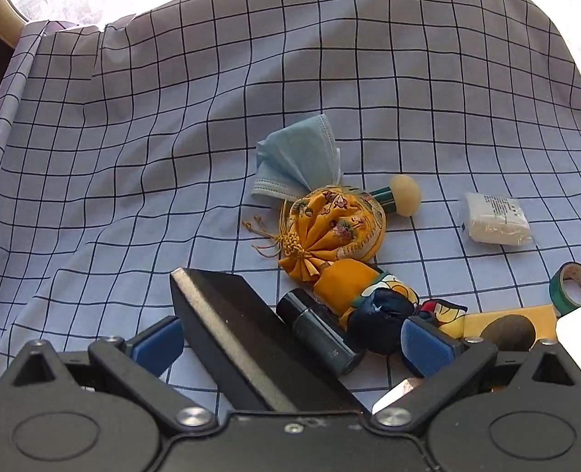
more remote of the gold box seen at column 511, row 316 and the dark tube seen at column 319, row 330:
The dark tube.
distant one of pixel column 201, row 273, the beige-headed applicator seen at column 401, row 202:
The beige-headed applicator seen at column 401, row 202.
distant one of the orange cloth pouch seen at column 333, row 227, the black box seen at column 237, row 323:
The orange cloth pouch.
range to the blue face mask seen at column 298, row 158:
290 mm.
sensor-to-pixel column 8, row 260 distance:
319 mm.
